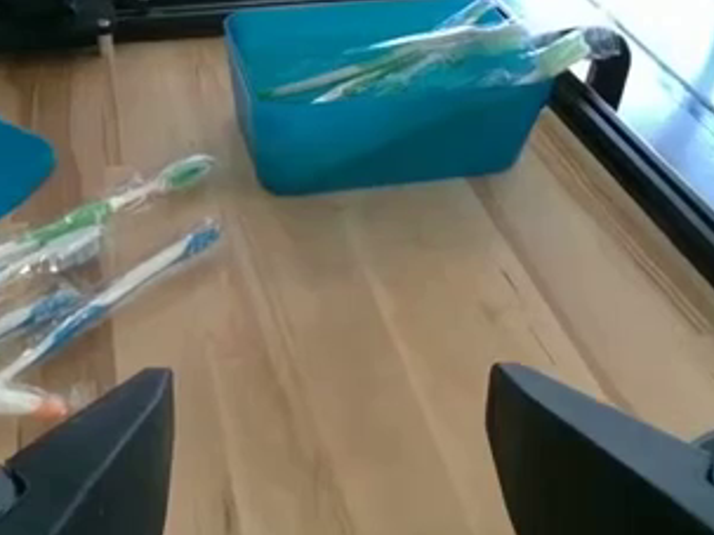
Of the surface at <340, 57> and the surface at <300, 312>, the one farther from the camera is the surface at <340, 57>.
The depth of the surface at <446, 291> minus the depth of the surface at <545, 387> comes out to 31.5 cm.
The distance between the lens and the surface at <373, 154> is 45.7 cm.
